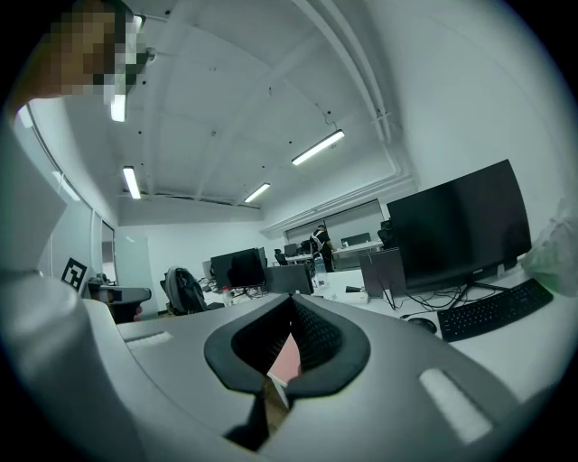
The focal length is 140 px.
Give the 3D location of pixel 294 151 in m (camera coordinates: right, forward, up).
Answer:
(0.116, 3.178, 1.924)

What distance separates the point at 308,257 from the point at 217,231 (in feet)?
10.418

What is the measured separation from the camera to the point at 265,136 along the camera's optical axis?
2614 millimetres

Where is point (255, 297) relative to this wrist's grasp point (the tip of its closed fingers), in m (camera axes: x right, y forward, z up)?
(-0.317, 1.029, -0.602)

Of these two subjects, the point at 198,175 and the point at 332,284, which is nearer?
the point at 332,284

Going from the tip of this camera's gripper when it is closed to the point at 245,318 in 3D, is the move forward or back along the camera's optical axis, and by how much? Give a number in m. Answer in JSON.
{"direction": "back", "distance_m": 0.042}

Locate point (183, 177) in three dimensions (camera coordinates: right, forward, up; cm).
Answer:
(-298.5, 307.8, 137.7)

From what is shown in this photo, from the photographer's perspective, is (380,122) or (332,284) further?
(380,122)

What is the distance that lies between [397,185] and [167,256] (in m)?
6.460

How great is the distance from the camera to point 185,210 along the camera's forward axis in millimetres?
3746

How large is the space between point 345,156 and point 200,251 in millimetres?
5092

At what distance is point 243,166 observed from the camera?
341.4 centimetres

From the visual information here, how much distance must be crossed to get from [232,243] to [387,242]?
460.9cm

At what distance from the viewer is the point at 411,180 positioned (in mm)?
2527

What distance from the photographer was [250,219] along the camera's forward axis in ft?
17.848

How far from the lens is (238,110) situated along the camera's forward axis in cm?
176.2

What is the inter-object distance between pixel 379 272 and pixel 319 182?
369.2 cm

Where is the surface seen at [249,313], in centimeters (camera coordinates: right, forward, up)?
(-2.4, 7.0, -5.2)

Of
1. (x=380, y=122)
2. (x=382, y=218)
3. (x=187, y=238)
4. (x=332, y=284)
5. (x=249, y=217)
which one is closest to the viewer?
(x=332, y=284)

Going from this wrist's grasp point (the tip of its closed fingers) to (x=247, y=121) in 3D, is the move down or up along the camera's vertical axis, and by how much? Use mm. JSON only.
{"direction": "up", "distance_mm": 2070}

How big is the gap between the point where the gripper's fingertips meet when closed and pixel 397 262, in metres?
0.663

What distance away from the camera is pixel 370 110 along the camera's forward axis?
1.640 m

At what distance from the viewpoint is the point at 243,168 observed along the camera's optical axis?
3490 mm

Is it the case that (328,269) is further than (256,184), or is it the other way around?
(256,184)

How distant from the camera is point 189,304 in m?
0.746

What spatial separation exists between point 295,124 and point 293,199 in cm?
255.9

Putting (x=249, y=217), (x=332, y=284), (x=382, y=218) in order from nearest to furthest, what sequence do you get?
1. (x=332, y=284)
2. (x=382, y=218)
3. (x=249, y=217)
